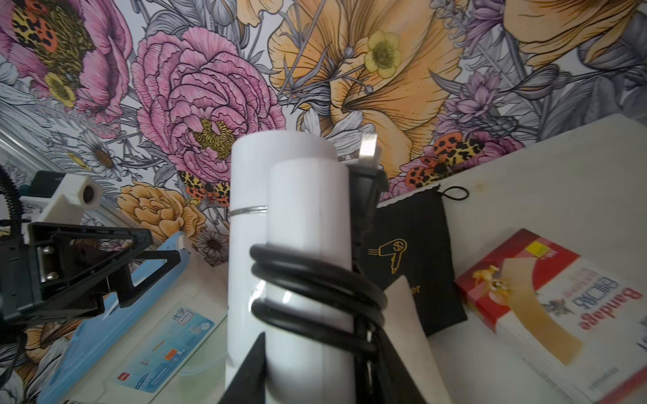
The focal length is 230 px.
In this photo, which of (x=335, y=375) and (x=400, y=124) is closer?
(x=335, y=375)

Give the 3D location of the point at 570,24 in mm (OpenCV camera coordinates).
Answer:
(356, -247, 321)

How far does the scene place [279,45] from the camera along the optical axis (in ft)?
1.283

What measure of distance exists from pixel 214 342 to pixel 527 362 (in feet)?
1.788

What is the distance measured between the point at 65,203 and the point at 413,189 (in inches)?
22.42

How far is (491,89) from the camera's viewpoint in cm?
38.4

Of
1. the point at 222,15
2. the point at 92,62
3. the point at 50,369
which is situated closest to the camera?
the point at 222,15

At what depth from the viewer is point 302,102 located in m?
0.445

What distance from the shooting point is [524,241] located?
0.264m

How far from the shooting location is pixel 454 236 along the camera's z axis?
1.203 feet

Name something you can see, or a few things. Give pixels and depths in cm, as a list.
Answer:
- red bandage box (552, 308): 21.6 cm

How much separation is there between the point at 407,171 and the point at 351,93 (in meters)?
0.202

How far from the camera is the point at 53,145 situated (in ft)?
1.934

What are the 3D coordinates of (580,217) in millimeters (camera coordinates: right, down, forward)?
(336, 7, 289)

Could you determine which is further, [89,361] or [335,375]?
[89,361]

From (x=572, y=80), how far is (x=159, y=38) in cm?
69.5

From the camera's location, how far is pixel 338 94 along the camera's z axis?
42.5 cm

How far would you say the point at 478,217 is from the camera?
1.201ft
